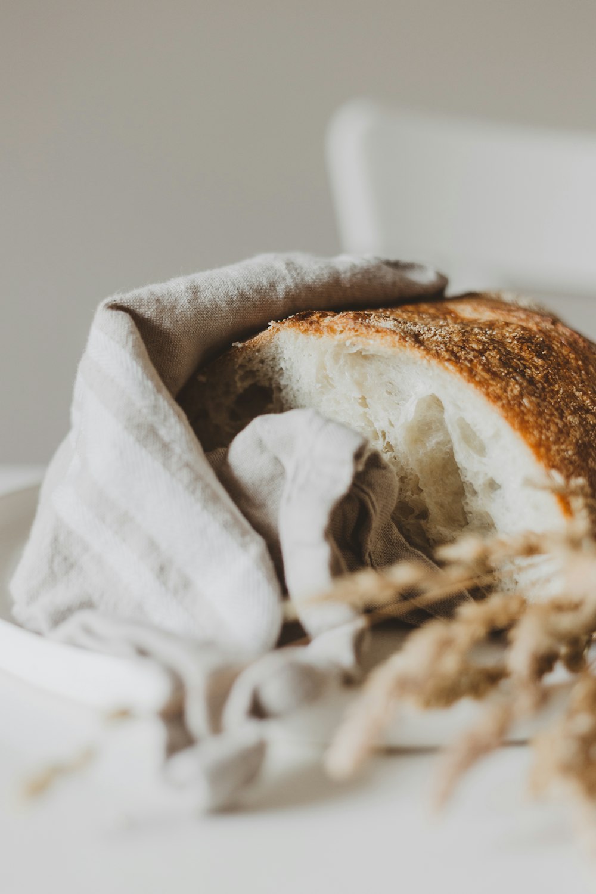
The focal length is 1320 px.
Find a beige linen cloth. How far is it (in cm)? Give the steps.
Position in the image: (213, 513)
Edges: (182, 781), (244, 263)
Apparent size = sqrt((244 - 182)^2 + (781 - 263)^2) = 522 px
Real size ≈ 18.0 cm
Depth = focal length * real size / apparent size = 1320 * 18.0 / 522 = 45.5 cm
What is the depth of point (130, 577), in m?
0.455
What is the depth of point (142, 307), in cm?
50.9
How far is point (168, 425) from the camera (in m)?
0.464
